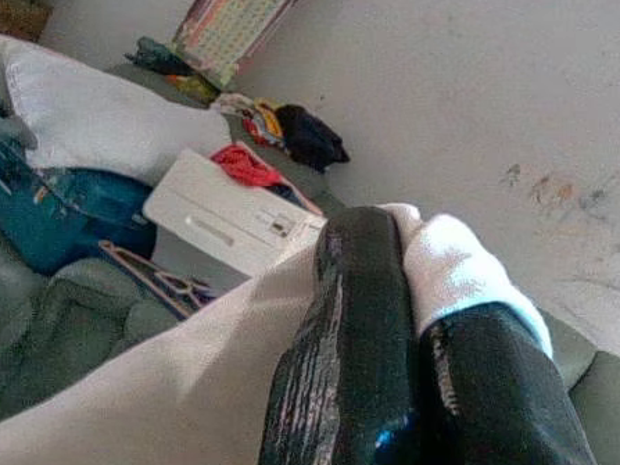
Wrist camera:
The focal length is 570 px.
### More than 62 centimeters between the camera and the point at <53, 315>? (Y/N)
Y

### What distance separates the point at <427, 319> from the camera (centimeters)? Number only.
6.7

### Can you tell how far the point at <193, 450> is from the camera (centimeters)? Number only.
9.6

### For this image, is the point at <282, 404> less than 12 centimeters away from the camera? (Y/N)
Y

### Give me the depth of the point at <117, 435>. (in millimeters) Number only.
98

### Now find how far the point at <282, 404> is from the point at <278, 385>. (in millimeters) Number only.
3

